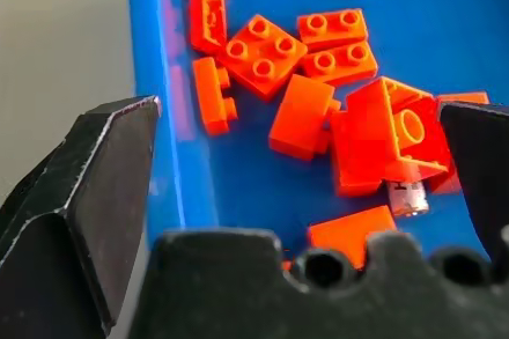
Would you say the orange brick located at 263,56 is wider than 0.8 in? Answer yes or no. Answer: Yes
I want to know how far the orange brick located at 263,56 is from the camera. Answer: About 198 mm
